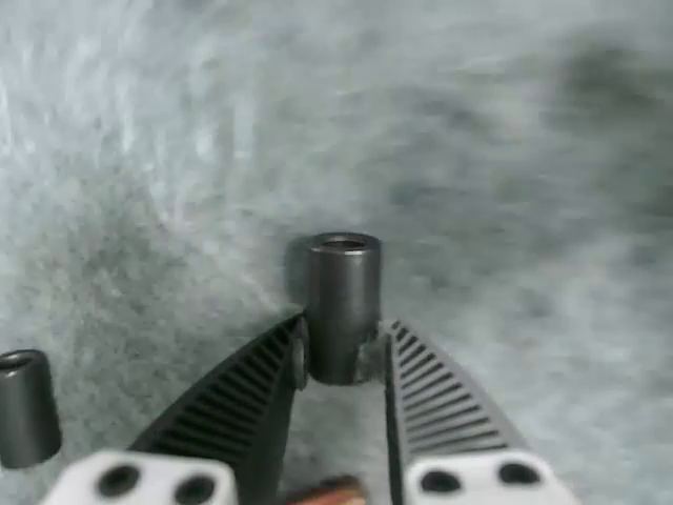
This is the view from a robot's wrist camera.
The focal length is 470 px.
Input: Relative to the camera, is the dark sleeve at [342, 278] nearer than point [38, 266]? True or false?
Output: true
